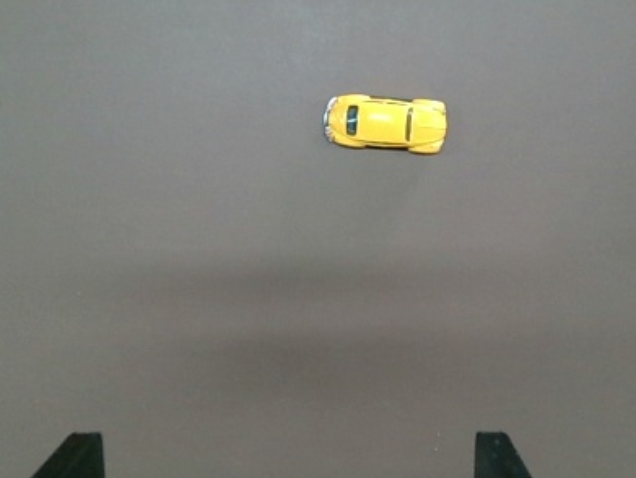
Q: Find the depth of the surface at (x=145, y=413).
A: Around 625 millimeters.
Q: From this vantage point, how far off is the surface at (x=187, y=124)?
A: Around 573 millimeters.
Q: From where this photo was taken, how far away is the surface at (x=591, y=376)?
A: Around 625 millimeters.
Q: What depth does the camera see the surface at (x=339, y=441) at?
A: Around 634 millimeters.
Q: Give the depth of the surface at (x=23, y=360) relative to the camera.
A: Around 613 millimeters.
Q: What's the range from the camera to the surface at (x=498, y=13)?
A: Around 557 millimeters.
